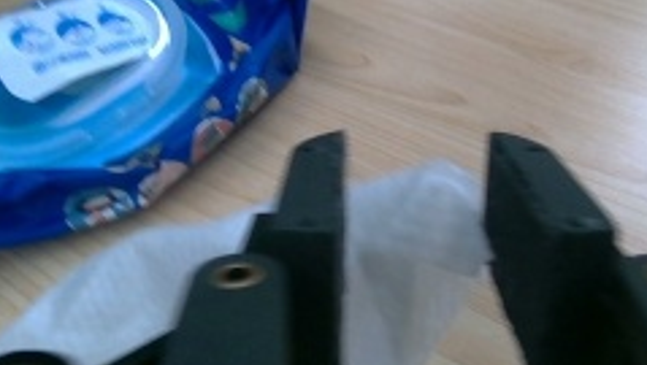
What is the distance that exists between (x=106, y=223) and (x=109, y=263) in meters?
0.03

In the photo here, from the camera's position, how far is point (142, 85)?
0.777 ft

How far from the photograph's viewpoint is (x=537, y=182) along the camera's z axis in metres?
0.08

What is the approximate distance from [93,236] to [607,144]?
206 mm

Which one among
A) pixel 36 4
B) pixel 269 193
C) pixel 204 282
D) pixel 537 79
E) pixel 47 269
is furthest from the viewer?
pixel 537 79

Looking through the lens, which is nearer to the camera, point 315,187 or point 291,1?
point 315,187

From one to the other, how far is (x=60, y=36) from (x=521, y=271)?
0.21 m

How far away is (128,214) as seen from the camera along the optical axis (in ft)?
0.72

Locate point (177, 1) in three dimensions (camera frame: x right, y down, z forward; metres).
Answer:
(-0.065, -0.082, 0.266)

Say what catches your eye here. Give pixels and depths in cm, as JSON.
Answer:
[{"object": "pulled wipe", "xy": [139, 290], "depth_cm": 18.7}]

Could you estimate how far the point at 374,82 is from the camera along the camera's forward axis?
26.9 cm

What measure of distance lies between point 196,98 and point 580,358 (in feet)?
0.64

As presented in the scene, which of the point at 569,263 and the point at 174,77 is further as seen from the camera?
the point at 174,77

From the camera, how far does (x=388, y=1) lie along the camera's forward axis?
31.3 cm

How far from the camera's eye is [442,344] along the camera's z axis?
0.604 feet

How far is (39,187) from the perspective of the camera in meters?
0.19

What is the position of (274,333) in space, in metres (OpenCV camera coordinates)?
(-0.005, 0.015, 0.060)

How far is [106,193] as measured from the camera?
0.21 m
